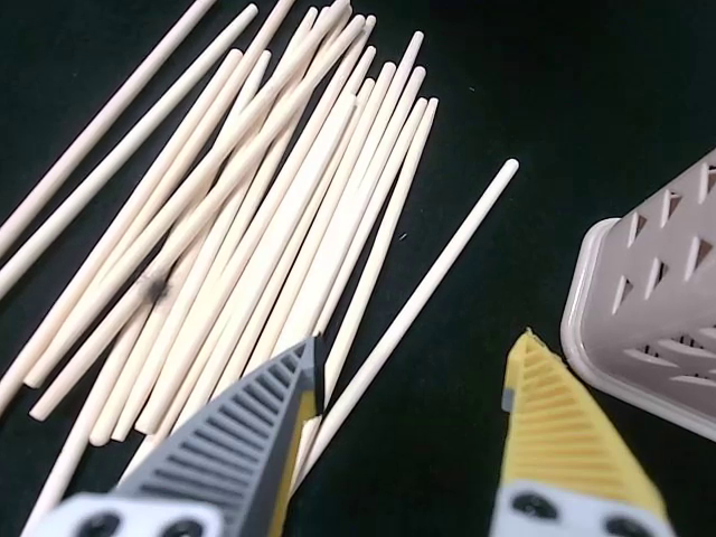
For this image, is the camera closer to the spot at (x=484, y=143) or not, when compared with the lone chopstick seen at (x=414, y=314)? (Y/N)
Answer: N.
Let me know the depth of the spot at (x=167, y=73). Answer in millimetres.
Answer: About 207 millimetres.
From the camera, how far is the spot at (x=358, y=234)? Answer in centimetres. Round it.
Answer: About 19 centimetres.
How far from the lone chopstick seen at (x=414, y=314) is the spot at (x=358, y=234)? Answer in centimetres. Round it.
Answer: About 4 centimetres.
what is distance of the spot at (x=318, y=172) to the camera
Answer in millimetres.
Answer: About 195 millimetres.
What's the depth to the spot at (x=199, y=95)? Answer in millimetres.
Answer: About 205 millimetres.
